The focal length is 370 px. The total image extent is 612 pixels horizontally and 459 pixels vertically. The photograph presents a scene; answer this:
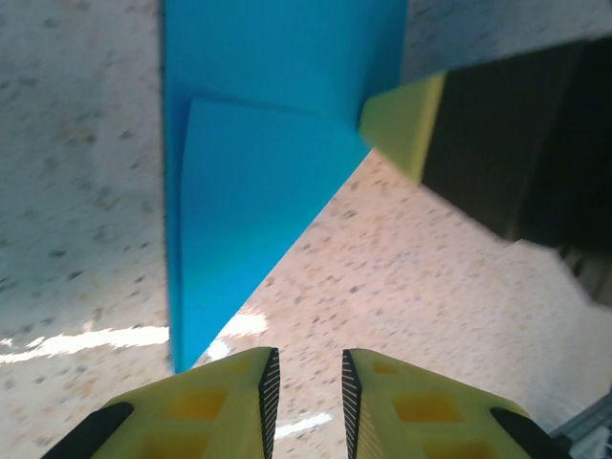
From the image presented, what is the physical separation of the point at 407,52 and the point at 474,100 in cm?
5.9

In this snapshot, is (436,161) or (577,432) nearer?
(436,161)

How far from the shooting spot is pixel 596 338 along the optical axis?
0.419 metres

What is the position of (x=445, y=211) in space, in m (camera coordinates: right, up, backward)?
(0.074, 0.009, -0.197)

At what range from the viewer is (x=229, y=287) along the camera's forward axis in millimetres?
135

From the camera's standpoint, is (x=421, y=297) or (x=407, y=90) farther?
(x=421, y=297)

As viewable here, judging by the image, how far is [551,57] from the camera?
9.8cm

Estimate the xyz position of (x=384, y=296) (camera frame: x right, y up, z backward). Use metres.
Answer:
(0.039, -0.034, -0.186)

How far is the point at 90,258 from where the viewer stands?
10.6cm

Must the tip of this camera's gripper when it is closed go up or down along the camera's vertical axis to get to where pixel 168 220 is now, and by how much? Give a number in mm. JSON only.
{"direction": "up", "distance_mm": 37}

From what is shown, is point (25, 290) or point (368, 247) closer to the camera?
point (25, 290)

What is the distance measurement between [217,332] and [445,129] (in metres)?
0.104

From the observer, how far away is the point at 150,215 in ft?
0.370

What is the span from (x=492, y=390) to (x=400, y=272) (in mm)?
180

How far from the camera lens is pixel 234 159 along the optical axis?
12.4 centimetres

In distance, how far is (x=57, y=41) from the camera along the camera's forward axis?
0.090 metres

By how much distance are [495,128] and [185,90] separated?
92 mm

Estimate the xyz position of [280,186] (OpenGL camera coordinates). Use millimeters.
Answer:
(-9, 15, -137)

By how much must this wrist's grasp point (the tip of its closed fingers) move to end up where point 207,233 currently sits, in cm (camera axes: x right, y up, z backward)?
(-3.4, 3.3, -3.2)

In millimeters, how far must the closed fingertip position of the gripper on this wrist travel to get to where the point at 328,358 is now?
85

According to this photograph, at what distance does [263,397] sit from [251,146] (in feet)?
0.266

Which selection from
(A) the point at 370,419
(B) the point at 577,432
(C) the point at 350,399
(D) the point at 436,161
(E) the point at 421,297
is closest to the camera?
(A) the point at 370,419

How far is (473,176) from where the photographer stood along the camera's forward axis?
113 mm

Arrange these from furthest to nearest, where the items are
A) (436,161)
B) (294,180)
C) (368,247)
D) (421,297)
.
(421,297) > (368,247) > (294,180) > (436,161)

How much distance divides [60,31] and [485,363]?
11.91 inches

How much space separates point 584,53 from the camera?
0.095 meters

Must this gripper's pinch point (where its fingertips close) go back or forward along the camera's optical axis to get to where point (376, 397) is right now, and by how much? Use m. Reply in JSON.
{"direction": "back", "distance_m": 0.028}
